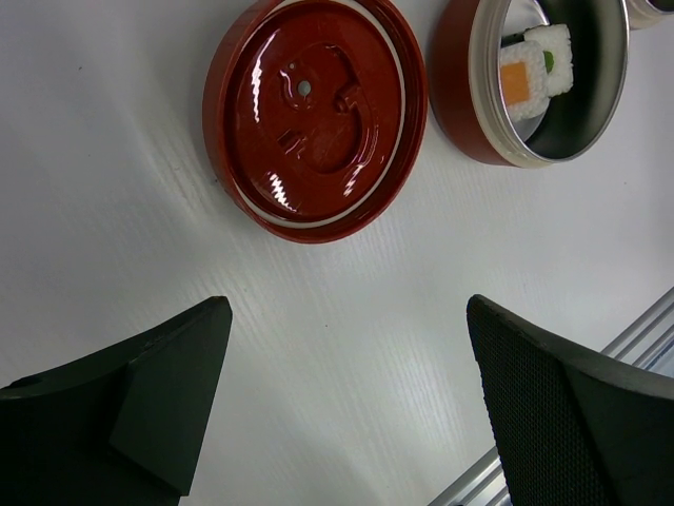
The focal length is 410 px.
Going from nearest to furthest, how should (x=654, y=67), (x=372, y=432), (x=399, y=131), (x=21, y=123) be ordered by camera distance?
(x=21, y=123), (x=399, y=131), (x=372, y=432), (x=654, y=67)

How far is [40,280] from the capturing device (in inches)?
6.81

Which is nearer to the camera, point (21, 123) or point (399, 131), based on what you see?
point (21, 123)

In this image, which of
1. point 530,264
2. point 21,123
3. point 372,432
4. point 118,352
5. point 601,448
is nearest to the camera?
point 601,448

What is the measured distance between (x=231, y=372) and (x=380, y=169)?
138 mm

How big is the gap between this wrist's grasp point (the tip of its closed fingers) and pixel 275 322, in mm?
91

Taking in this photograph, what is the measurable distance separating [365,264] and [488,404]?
133 millimetres

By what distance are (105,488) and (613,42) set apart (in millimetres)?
320

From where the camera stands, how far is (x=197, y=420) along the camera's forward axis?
119 mm

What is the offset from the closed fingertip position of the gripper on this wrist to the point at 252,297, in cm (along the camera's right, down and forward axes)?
(-4.9, 0.4, 7.1)

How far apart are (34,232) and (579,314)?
1.337ft

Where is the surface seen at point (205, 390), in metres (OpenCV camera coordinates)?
(-0.042, 0.042, 0.126)

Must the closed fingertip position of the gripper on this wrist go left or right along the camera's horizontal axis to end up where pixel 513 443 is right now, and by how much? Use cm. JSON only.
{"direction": "right", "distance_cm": 4.4}

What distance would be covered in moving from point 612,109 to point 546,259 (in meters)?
0.13

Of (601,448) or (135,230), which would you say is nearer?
(601,448)

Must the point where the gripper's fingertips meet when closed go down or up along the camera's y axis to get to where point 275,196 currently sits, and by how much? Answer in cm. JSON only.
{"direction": "up", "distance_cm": 4.6}

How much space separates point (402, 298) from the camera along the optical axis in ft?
0.89

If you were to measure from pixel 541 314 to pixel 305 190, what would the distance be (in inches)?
9.85

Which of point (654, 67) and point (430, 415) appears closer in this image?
point (430, 415)

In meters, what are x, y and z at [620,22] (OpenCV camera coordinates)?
(0.164, -0.136, 0.240)

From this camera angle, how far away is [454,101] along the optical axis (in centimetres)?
22.9

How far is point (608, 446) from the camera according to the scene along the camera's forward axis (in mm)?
67

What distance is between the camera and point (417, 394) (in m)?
0.30

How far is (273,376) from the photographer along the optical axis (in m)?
0.24

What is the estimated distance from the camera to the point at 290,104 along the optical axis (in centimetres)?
18.4

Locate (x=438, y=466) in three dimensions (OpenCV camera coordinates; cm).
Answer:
(7.7, 16.9, 32.5)

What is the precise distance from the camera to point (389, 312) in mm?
267
